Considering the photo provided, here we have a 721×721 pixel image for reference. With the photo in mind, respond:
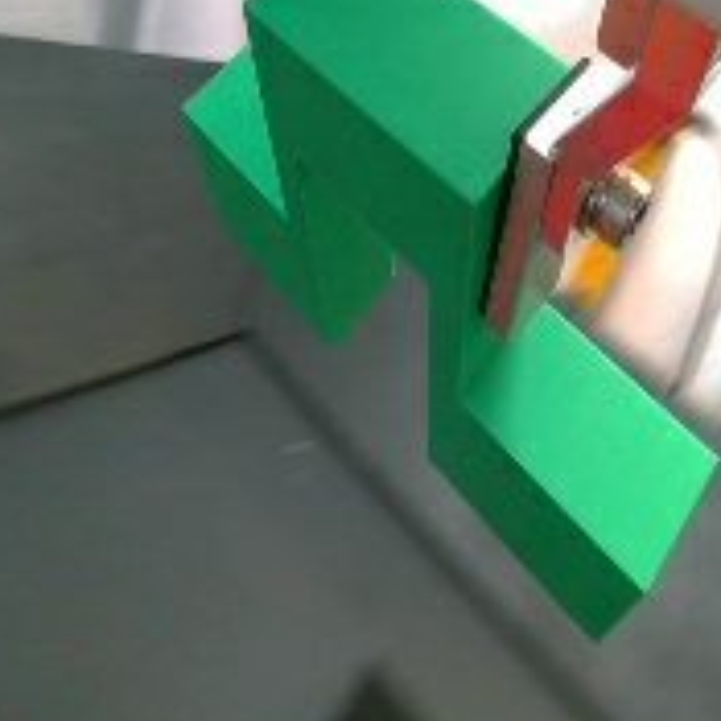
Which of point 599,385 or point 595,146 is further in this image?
point 599,385

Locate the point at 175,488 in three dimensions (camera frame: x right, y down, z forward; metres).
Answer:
(-0.136, 0.070, 0.479)

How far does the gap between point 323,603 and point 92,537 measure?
0.158 meters

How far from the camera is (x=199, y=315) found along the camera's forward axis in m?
0.593

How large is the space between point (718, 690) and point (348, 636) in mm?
271

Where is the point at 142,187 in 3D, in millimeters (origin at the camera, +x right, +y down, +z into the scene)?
(-188, -112, 550)

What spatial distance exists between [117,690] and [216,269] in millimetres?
317

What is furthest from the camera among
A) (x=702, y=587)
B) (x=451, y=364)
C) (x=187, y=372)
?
(x=187, y=372)

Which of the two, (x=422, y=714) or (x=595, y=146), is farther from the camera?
(x=422, y=714)

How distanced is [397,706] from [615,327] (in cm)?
37.5

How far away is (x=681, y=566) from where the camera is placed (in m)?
0.503

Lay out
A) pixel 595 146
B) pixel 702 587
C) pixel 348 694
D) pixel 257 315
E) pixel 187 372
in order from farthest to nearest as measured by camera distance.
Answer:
pixel 257 315
pixel 187 372
pixel 702 587
pixel 348 694
pixel 595 146

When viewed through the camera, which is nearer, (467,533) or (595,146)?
(595,146)

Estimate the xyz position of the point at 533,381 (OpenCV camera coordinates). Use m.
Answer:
(0.042, 0.004, 0.156)

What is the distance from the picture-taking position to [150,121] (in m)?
0.558

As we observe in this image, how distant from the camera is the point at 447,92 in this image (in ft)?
0.383

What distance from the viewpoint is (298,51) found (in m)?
0.123

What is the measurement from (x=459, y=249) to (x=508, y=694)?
0.409 m

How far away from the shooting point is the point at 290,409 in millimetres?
592

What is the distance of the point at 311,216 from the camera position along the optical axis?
0.548 feet

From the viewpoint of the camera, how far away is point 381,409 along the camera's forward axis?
0.590 meters

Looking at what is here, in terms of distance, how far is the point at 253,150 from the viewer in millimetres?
190

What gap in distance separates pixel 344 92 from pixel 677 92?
5.8 centimetres
